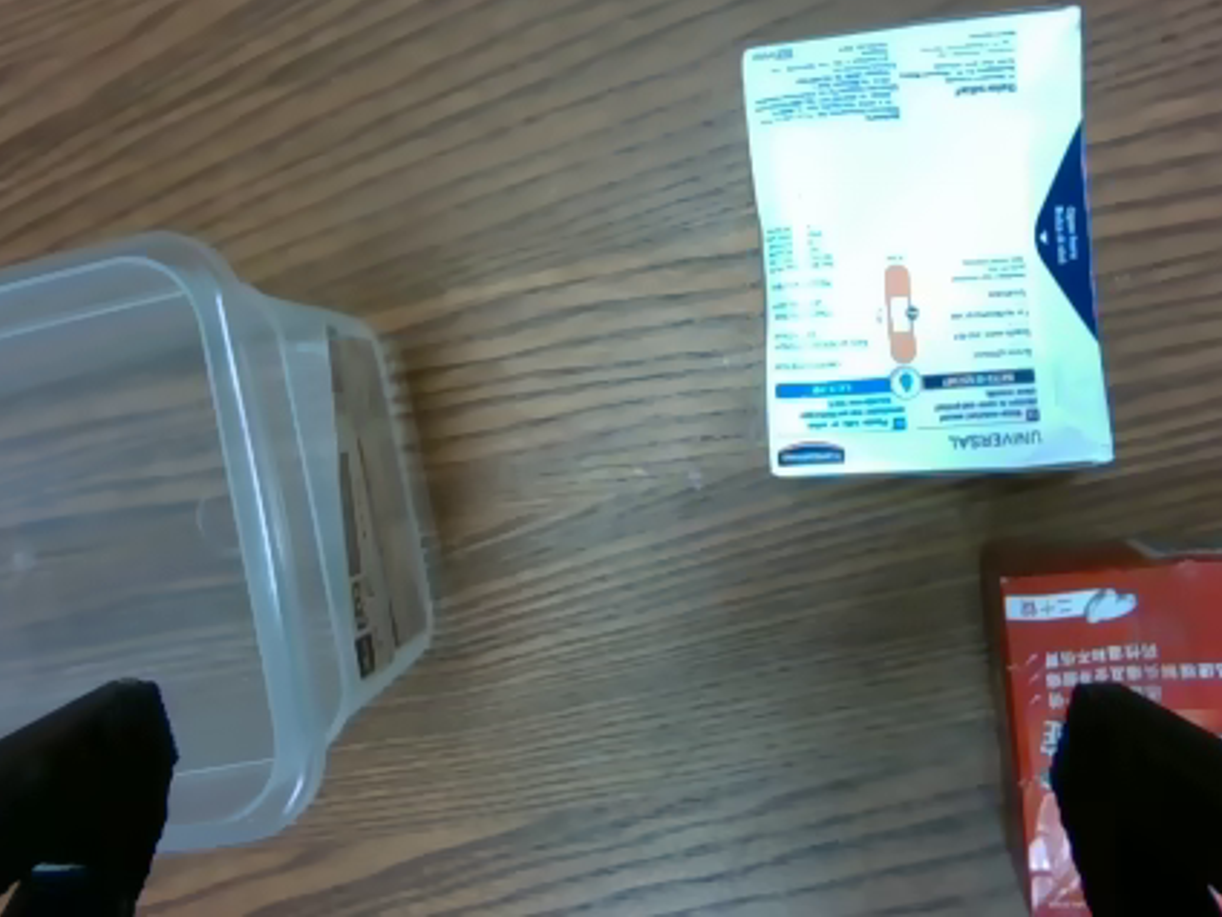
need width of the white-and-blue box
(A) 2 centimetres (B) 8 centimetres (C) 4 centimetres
(B)
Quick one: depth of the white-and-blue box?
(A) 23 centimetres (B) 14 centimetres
(A)
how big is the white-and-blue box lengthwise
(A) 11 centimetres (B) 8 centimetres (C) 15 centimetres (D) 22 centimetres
(A)
